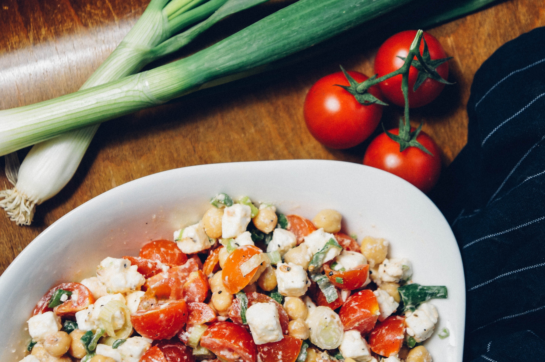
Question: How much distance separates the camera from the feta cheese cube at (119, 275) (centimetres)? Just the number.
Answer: 20.9

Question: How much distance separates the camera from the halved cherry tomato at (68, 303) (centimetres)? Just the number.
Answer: 21.2

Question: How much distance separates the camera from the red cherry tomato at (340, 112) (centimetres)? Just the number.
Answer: 23.6

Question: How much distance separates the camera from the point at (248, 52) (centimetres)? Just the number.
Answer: 22.5

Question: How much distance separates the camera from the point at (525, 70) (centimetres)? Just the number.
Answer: 23.3

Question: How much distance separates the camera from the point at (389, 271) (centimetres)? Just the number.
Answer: 22.1

